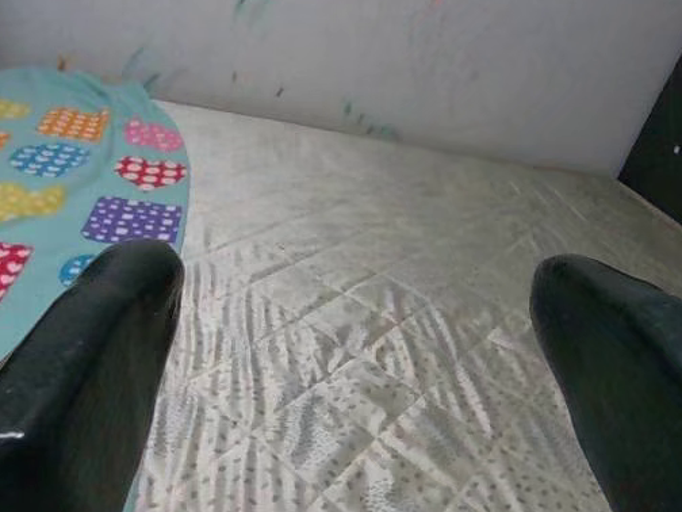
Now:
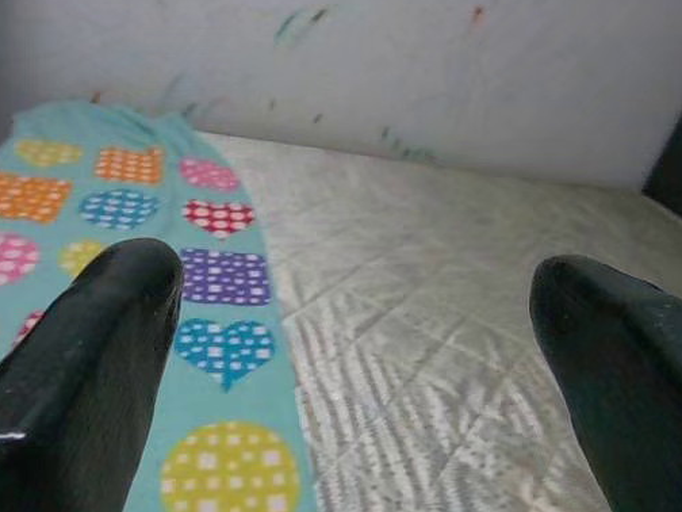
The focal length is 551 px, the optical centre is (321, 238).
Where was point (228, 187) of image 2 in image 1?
[169, 148]
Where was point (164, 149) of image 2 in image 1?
[113, 111]
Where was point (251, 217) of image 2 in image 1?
[183, 174]
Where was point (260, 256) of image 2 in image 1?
[179, 207]
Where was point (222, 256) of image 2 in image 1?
[140, 205]
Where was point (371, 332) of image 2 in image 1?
[268, 278]
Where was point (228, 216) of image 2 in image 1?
[160, 172]
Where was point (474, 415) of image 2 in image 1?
[347, 356]
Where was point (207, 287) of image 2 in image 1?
[114, 230]
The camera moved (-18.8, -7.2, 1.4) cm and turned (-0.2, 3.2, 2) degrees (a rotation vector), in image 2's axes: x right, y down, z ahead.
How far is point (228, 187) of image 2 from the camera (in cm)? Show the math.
Same point in image 1: (169, 148)
Lens distortion: small
Corrected for the turn = (169, 148) rotated by (0.2, -3.2, -2) degrees = (132, 150)
Shift in x = 132 - 228 = -96 px
Pixels from centre = 132 - 321 = -189 px
Depth = (focal length * move right - pixels from centre * move ahead) / shift = (551 * (-18.8) - (-189) * 1.4) / (-96) = (-10358.8 - (-264.6)) / (-96) = -10094.2 / (-96) = 105.1 cm
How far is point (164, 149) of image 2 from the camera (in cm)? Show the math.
Same point in image 1: (113, 111)
Lens distortion: small
Corrected for the turn = (113, 111) rotated by (0.2, -3.2, -2) degrees = (72, 114)
Shift in x = 72 - 164 = -92 px
Pixels from centre = 72 - 321 = -249 px
Depth = (focal length * move right - pixels from centre * move ahead) / shift = (551 * (-18.8) - (-249) * 1.4) / (-92) = (-10358.8 - (-348.6)) / (-92) = -10010.2 / (-92) = 108.8 cm
